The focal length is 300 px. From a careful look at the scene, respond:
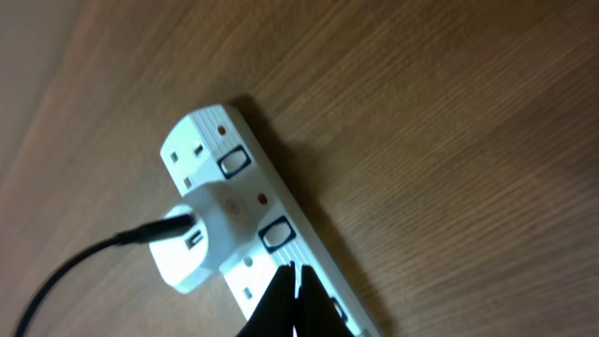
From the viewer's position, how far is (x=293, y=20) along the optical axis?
0.642ft

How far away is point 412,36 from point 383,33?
1.6cm

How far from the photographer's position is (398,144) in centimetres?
16.9

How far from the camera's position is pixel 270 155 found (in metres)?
0.210

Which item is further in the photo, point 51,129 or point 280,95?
point 51,129

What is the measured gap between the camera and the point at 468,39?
15.0 centimetres

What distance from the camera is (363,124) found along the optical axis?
177mm

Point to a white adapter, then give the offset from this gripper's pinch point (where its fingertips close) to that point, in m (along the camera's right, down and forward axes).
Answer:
(202, 238), offset (-0.051, 0.003, 0.069)

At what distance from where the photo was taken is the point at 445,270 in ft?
0.522

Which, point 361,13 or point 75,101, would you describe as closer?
point 361,13

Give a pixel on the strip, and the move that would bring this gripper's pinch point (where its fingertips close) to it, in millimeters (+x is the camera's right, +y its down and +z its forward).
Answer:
(280,244), offset (-10, 12, 88)

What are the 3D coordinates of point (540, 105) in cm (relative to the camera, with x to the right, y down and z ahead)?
(11.1, -2.8, 13.7)

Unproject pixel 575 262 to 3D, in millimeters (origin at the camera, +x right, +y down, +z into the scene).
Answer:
(124, 42, 134)

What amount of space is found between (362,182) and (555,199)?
0.090 metres

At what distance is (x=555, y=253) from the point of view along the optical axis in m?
0.137

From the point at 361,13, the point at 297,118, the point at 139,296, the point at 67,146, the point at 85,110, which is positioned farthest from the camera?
the point at 67,146

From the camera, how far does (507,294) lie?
0.480ft

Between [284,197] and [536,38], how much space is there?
0.151 metres
